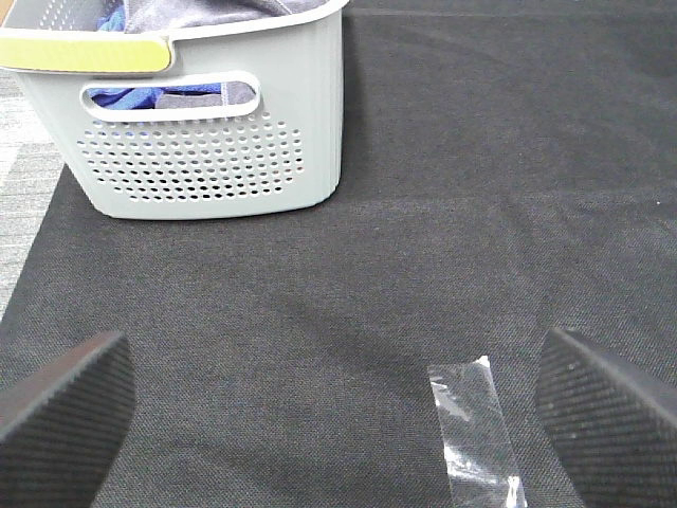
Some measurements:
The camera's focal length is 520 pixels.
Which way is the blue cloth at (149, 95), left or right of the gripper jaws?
left
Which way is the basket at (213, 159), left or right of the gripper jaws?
left
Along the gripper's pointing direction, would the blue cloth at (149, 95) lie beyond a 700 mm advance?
no
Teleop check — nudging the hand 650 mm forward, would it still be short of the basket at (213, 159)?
no
